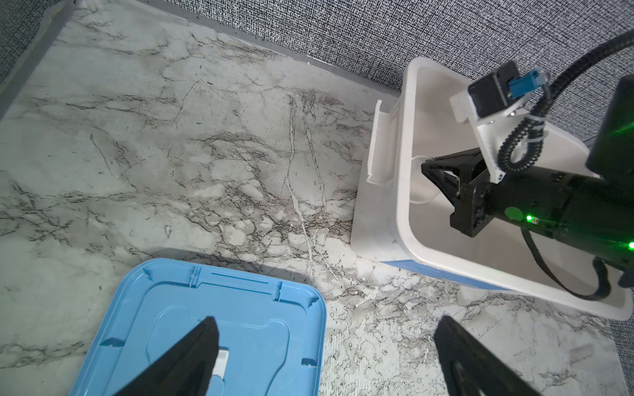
Kindly provide the distance between the desk at <172, 154> and the spot at <259, 309>.

237 millimeters

what depth is the desk at <172, 154> at

315 millimeters

The spot at <442, 168> — depth?

278 millimeters

What's the distance between the spot at <70, 281> and the spot at <427, 97>?

482 millimeters

Not the pixel distance, the real one: how far is the spot at <442, 168> from the spot at <132, 138>?

418 millimeters

Depth of the spot at <427, 97> from the viewer?

308 millimeters

